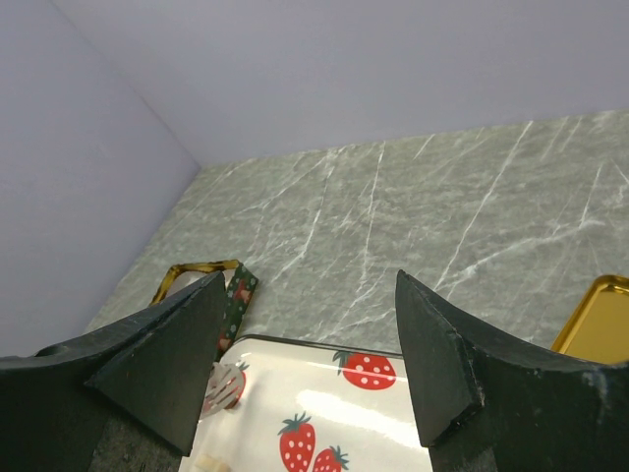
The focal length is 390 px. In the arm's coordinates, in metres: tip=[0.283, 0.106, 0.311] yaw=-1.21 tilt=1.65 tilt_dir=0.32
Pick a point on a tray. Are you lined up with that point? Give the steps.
Tray: at (307, 415)
Where the gripper would land if it went straight down: (478, 469)
Offset right in the picture: about -0.174 m
Offset up in the picture: about 0.072 m
Picture right, in the arm's axes = (cos(yaw), sin(yaw)) = (cos(-1.21), sin(-1.21)) = (0.353, -0.936)
Picture up, in the arm's axes = (-sin(yaw), cos(yaw)) = (0.936, 0.353)
Move = offset right * picture right + offset up * picture up = -0.174 * (0.353, -0.936) + 0.072 * (0.936, 0.353) = (0.006, 0.188) m
Target = tip + move = (0.283, 0.106) + (0.006, 0.188) = (0.289, 0.294) m
Distance to move = sqrt(0.006^2 + 0.188^2) = 0.188 m
Lined up (within 0.02 m)? 0.188 >= 0.02, so no
